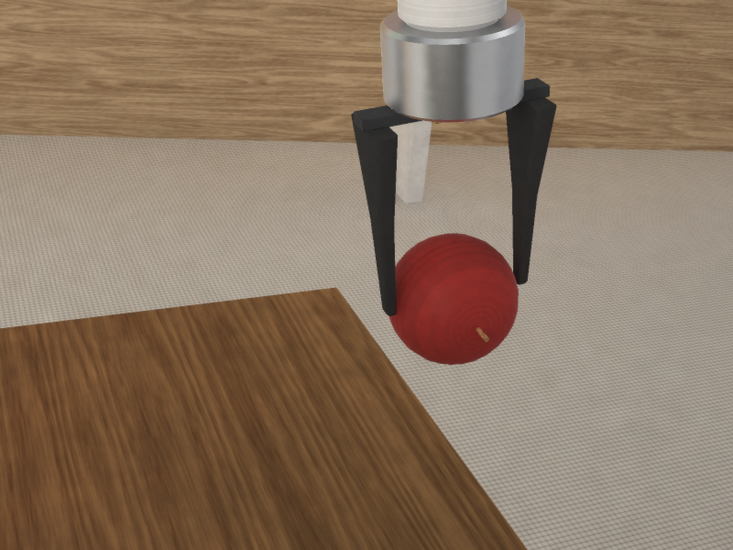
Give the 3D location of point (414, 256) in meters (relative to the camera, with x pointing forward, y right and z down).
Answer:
(0.510, 0.024, -0.010)

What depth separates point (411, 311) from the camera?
1.643 feet

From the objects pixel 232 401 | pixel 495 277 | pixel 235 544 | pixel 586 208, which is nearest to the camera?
pixel 495 277

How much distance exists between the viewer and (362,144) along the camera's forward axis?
0.465 meters

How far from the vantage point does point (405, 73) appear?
435mm

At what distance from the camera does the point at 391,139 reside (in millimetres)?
443

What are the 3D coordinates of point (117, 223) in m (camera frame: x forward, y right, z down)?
(2.885, -0.715, -0.149)

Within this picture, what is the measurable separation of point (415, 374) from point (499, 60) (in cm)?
193.0

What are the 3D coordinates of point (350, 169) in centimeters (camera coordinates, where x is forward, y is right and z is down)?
(338.7, -5.4, -35.7)

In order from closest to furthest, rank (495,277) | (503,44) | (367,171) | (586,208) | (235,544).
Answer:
(503,44) < (367,171) < (495,277) < (235,544) < (586,208)

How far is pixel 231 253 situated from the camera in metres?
2.780

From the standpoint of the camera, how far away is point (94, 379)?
37.75 inches

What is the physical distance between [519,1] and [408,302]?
10.289ft

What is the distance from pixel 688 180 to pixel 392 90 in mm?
3324

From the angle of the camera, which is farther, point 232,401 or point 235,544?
point 232,401

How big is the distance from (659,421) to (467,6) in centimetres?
197.8

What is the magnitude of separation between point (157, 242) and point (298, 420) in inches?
77.00

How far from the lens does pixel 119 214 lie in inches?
115.45

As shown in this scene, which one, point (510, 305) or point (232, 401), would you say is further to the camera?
point (232, 401)

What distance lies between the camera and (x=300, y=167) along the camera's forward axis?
336.4 cm

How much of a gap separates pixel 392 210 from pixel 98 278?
7.355 feet

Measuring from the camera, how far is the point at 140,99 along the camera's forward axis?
3409 mm

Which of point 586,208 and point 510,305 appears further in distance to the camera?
point 586,208
